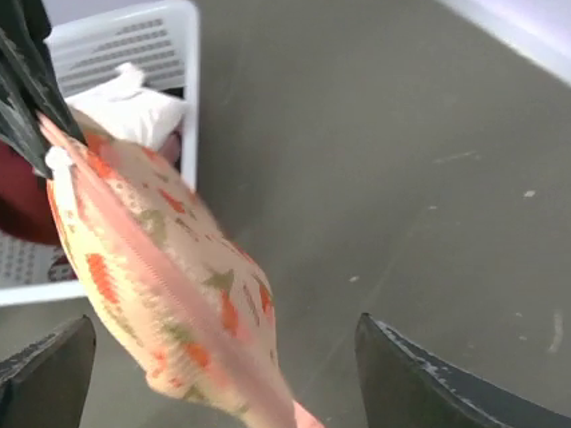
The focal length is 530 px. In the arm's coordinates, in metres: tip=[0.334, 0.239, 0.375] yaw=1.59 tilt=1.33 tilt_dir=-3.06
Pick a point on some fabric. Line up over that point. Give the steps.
Fabric: pixel (182, 298)
Spot straight below the gripper: (265, 374)
Error right in the picture: about -0.019 m
Error up in the picture: about 0.017 m
Picture right, in the arm's axes = (cos(yaw), sin(yaw)) = (cos(1.59), sin(1.59)) = (-0.019, 1.000)
Picture up, in the arm's axes = (-sin(yaw), cos(yaw)) = (-1.000, -0.019)
Move = error right * picture right + error up * picture up = -0.019 * (-0.019, 1.000) + 0.017 * (-1.000, -0.019) = (-0.017, -0.019) m
Target = tip + move = (0.334, 0.239) + (-0.017, -0.019) = (0.317, 0.220) m
Length of the move = sqrt((-0.017)^2 + (-0.019)^2) = 0.025 m
Lined up before the move (within 0.02 m)? 0.025 >= 0.02, so no
